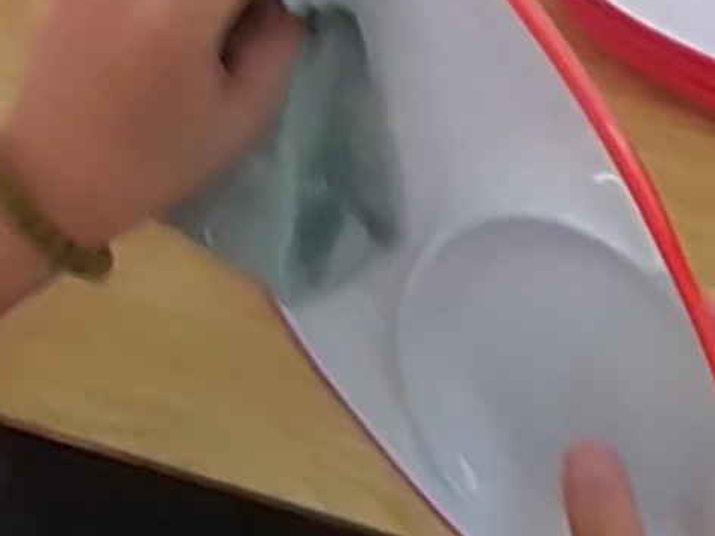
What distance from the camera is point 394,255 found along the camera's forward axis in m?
0.452

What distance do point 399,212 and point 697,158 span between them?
0.479 ft

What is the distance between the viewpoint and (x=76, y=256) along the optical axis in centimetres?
43.2

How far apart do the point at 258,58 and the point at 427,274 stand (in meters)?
0.097

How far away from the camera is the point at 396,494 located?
471 millimetres

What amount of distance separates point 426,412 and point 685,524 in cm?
10.1

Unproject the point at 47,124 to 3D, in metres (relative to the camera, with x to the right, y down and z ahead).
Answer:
(-0.102, -0.048, 0.412)

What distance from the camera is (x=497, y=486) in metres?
0.427

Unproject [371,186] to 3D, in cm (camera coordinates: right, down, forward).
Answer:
(0.6, -3.0, 45.3)

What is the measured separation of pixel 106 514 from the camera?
58.5cm

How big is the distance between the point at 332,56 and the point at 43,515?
0.270m

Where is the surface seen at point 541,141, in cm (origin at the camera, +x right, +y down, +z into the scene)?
(5.8, -4.0, 37.9)

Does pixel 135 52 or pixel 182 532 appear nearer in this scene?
pixel 135 52

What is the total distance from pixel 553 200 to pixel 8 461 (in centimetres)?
32.9

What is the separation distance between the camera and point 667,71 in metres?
0.506

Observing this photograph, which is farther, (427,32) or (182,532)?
(182,532)

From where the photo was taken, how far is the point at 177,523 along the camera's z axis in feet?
1.922

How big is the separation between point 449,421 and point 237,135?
0.417ft

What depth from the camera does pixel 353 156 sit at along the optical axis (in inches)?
17.98

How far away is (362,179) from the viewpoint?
0.455 metres
